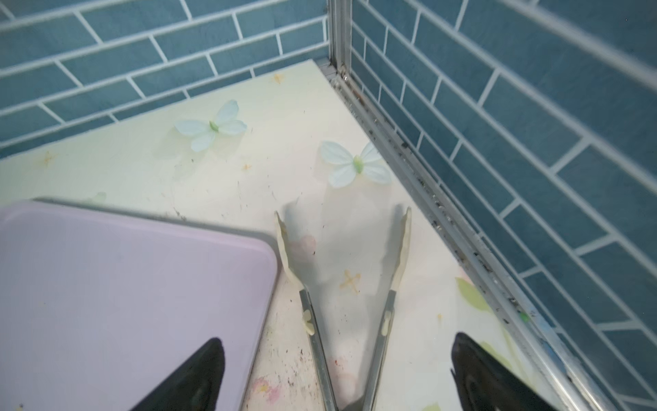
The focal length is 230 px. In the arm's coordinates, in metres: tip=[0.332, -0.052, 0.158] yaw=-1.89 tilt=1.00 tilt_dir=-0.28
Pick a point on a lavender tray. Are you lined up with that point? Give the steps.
Lavender tray: at (124, 284)
Spot straight below the gripper: (340, 355)
Offset right in the image: about -0.242 m
Offset up in the image: about 0.066 m
Image right, in the arm's axes = (cos(yaw), sin(yaw)) = (cos(-1.89), sin(-1.89)) = (-0.314, -0.949)
Image up, in the arm's axes = (-sin(yaw), cos(yaw)) = (0.949, -0.314)
Move = offset right * image right + offset up * image up = -0.242 * (-0.314, -0.949) + 0.066 * (0.949, -0.314) = (0.139, 0.209) m
New position = tip + move = (0.332, -0.052) + (0.139, 0.209) = (0.471, 0.157) m
Distance to move = sqrt(0.139^2 + 0.209^2) = 0.251 m
Lined up (within 0.02 m)? 0.251 >= 0.02, so no
